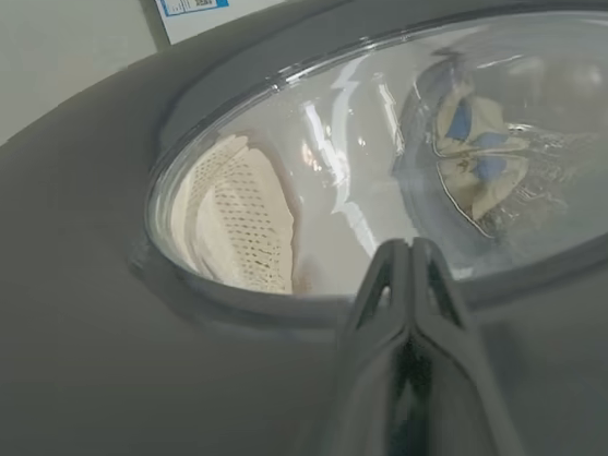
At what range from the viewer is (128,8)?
0.62 m

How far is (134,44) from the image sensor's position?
62.5 cm

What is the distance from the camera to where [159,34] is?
64.6 cm

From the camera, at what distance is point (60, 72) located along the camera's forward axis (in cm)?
57.2

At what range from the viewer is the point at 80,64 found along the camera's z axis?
585 mm
